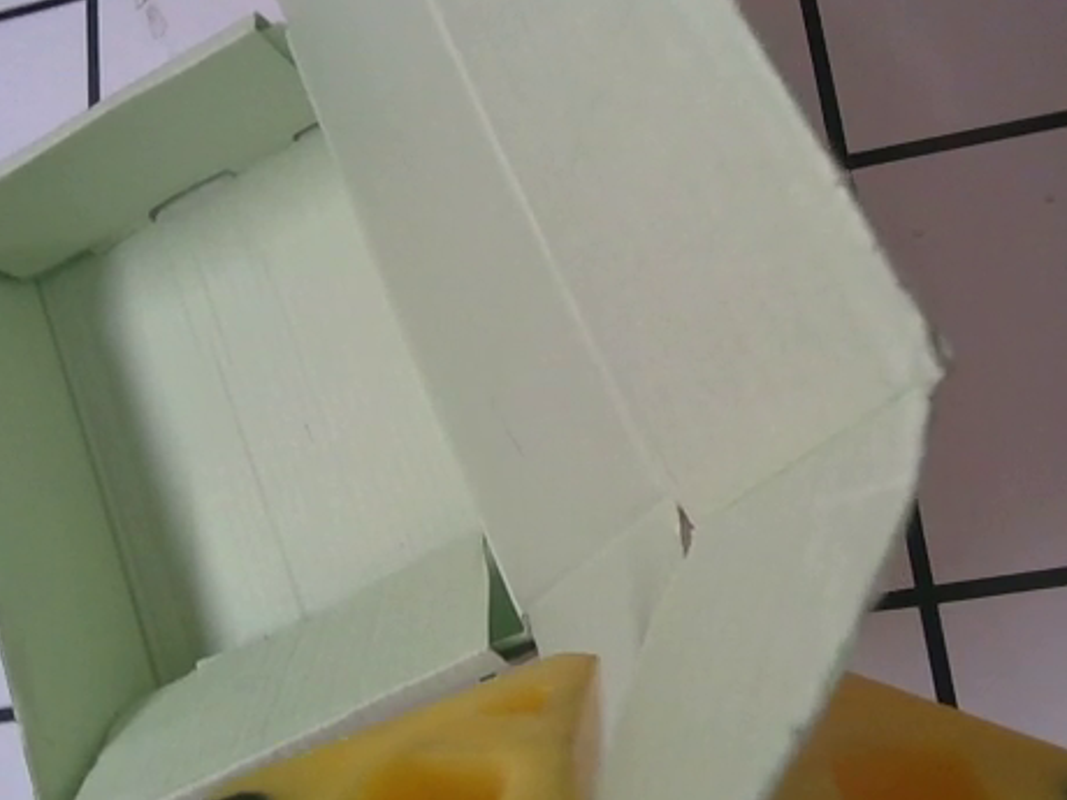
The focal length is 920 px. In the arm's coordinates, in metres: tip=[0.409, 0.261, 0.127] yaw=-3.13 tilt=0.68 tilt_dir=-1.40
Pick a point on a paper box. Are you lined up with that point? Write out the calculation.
Paper box: pixel (260, 397)
Spot straight below the gripper: (728, 619)
Gap right in the picture ≈ -0.117 m
Gap up in the picture ≈ 0.055 m
Picture right, in the arm's axes = (cos(yaw), sin(yaw)) = (cos(-3.13), sin(-3.13)) = (-1.000, -0.012)
Picture up, in the arm's axes = (-sin(yaw), cos(yaw)) = (0.012, -1.000)
Move = gap right * picture right + gap up * picture up = -0.117 * (-1.000, -0.012) + 0.055 * (0.012, -1.000) = (0.118, -0.054) m
Goal = tip + move = (0.409, 0.261) + (0.118, -0.054) = (0.527, 0.207) m
Length of the move = sqrt(0.118^2 + (-0.054)^2) = 0.130 m
Lined up (within 0.02 m)? 0.130 >= 0.02, so no
